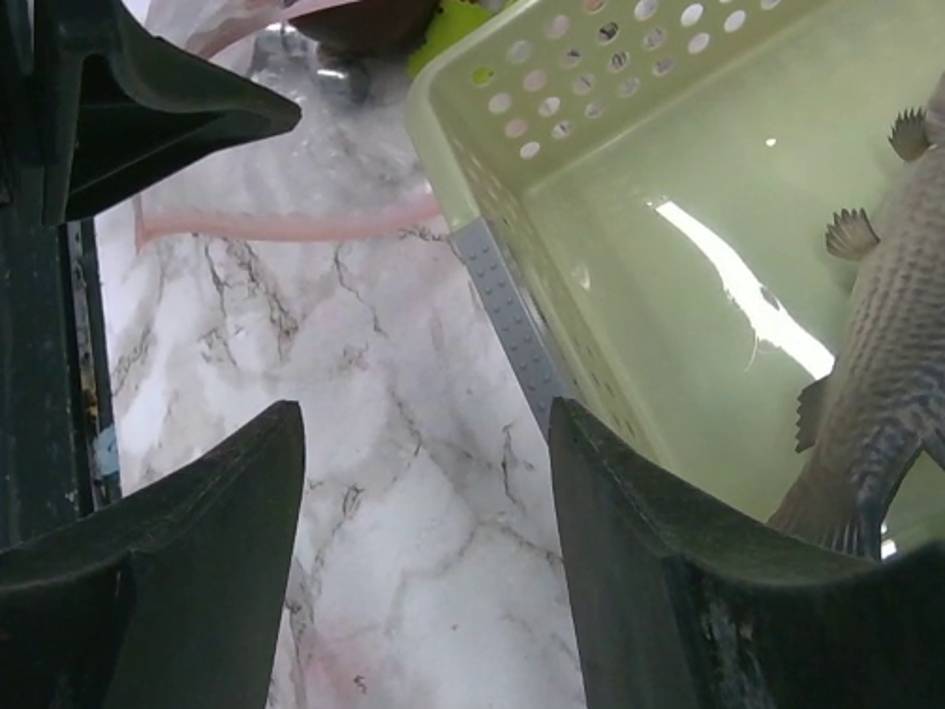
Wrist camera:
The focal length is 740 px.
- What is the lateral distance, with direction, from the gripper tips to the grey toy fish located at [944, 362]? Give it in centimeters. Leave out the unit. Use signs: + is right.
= 13.1
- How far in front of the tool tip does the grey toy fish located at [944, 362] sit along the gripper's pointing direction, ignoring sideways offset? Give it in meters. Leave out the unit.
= 0.030
